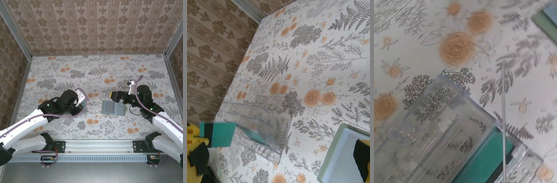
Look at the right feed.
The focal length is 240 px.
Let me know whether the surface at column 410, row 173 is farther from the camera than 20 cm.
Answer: Yes
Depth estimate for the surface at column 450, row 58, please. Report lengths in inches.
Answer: 11.3 in
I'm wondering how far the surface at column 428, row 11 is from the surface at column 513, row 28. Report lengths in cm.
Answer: 10.8 cm
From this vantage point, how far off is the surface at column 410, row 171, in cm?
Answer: 26.2 cm
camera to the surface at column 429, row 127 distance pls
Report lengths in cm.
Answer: 27.1 cm
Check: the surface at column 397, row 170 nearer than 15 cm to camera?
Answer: No
